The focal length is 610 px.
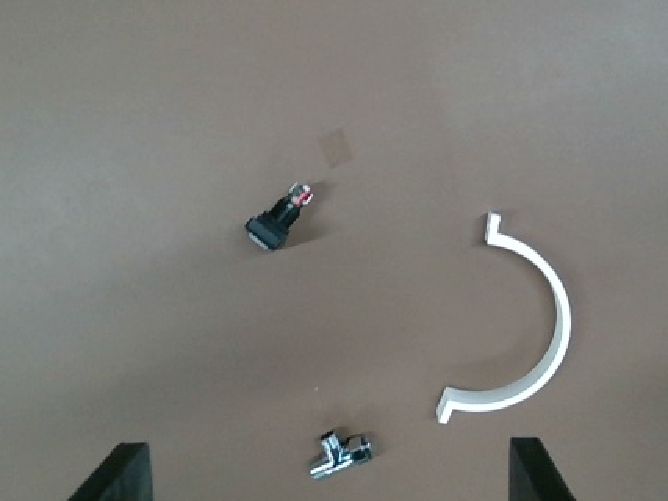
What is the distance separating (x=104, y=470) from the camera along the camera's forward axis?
0.140m

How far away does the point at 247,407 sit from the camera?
0.586 metres

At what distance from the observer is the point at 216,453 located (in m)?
0.598

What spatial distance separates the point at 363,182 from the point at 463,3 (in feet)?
0.570

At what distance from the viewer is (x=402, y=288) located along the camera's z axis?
0.547m

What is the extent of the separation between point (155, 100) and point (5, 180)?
0.164 metres

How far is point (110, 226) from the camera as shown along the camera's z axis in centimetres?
57.1

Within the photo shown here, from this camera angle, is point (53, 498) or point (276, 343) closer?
point (276, 343)

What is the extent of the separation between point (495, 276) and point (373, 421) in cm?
17.8

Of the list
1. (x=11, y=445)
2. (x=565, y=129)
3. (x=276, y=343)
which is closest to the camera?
(x=565, y=129)

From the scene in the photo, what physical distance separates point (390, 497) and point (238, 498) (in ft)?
0.484

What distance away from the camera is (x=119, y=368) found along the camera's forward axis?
0.595 metres

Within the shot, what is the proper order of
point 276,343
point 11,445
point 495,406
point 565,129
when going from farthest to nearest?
point 11,445, point 276,343, point 495,406, point 565,129

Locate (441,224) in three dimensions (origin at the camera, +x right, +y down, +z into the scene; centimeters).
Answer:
(9.6, -2.3, 53.2)

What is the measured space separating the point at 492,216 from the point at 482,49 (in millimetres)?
143

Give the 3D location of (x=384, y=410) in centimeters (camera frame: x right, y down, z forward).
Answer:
(4.7, 14.9, 56.9)

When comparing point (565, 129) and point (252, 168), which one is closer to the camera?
point (565, 129)

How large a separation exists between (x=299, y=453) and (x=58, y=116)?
383 millimetres

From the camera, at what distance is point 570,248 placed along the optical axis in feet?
1.710

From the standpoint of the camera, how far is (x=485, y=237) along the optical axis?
51.7cm

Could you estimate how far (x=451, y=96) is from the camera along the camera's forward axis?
0.511 m

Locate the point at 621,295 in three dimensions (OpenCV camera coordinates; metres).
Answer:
(0.255, 0.040, 0.523)
